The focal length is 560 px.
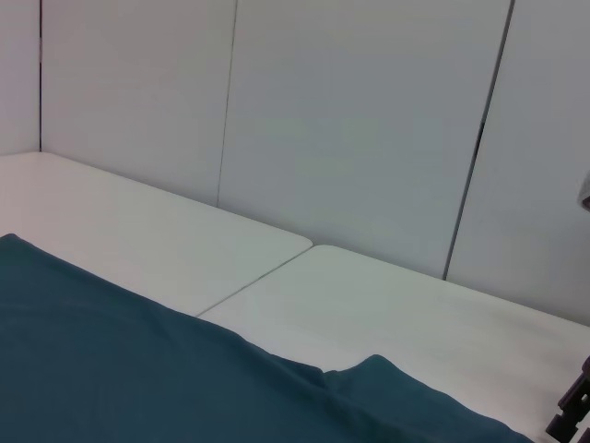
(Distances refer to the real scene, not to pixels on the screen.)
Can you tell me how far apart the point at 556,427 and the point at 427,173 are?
0.388m

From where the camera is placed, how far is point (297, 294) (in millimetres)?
672

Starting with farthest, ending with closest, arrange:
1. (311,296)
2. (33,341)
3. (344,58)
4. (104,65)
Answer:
(104,65), (344,58), (311,296), (33,341)

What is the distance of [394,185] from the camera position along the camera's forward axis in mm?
803

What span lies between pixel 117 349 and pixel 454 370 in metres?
0.326

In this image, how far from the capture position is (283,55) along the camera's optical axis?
836 mm

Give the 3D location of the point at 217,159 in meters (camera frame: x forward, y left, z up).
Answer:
(0.930, 0.119, 0.110)

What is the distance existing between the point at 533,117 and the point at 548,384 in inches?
12.83

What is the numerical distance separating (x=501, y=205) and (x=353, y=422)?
0.420 meters

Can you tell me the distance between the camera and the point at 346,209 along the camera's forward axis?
2.771ft

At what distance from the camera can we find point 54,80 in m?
1.038

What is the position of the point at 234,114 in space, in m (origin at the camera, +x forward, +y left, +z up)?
(0.897, 0.087, 0.176)

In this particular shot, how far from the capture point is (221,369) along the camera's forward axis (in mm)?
491

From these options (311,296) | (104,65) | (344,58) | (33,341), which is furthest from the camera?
(104,65)

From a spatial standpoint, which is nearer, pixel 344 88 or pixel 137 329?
pixel 137 329

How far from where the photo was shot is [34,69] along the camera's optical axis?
1031 mm

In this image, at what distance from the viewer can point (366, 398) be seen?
0.486m

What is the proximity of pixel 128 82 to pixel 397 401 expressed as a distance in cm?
72.7

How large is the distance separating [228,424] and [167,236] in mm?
400

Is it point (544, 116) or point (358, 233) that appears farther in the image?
point (358, 233)

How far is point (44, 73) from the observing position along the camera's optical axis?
3.421ft

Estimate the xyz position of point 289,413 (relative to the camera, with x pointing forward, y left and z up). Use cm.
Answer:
(44.8, -0.1, -15.0)

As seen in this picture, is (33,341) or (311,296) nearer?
(33,341)
